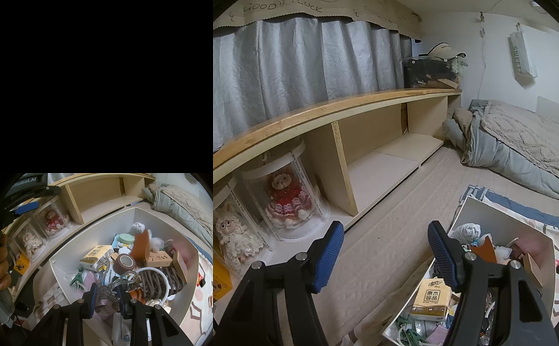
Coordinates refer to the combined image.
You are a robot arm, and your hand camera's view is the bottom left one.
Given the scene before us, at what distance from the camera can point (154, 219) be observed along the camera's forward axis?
0.20 meters

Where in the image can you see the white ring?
(153, 271)

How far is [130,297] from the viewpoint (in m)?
0.09

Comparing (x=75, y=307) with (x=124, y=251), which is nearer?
(x=75, y=307)

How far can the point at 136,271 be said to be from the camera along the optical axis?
0.15 metres

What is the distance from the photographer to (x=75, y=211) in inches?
12.36

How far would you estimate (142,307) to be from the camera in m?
0.07

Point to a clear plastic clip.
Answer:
[106, 287]

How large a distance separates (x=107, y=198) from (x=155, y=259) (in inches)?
29.32

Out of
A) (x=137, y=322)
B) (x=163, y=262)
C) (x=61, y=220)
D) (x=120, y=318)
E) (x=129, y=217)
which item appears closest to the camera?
(x=137, y=322)

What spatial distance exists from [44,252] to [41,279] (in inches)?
5.91

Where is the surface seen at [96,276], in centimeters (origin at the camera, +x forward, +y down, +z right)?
(17.4, 2.6, -2.4)

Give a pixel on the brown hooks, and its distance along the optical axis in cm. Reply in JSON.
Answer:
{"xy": [153, 281], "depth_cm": 12.7}

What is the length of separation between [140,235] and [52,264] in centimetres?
22.4

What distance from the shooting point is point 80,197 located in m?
0.44

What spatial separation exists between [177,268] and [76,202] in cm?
68.9

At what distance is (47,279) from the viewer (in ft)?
0.90

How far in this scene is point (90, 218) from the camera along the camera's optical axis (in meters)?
0.40

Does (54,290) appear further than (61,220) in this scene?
No

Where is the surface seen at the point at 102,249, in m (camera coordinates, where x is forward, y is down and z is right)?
(0.191, -0.036, -0.010)
